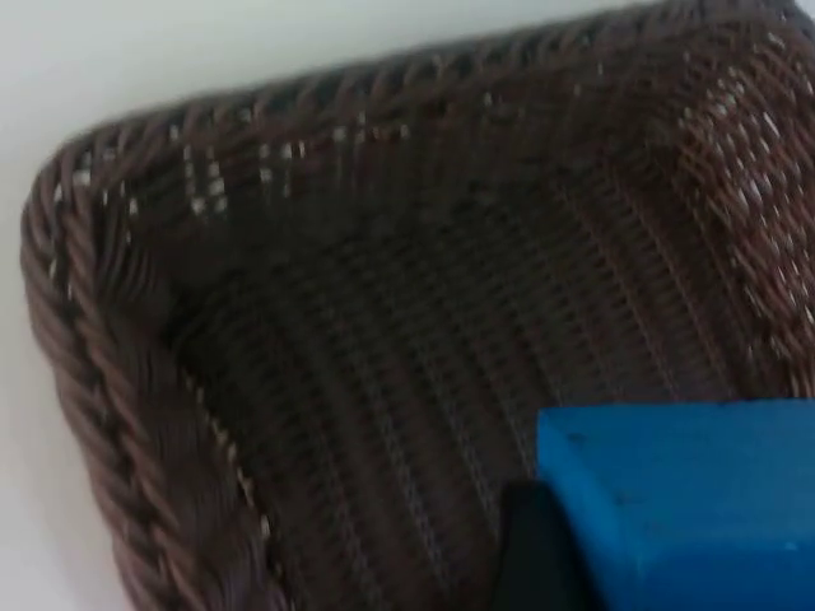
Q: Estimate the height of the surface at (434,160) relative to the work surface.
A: 3.9 cm
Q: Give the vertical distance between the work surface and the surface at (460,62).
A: 7.0 cm
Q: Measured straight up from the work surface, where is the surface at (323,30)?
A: 0.0 cm
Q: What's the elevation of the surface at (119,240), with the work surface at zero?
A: 5.9 cm
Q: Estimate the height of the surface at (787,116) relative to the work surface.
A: 5.3 cm
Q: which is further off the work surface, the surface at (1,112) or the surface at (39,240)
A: The surface at (39,240)
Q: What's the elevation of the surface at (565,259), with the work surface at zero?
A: 1.6 cm
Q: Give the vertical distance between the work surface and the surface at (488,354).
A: 1.7 cm
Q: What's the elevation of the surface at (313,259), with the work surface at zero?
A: 1.6 cm
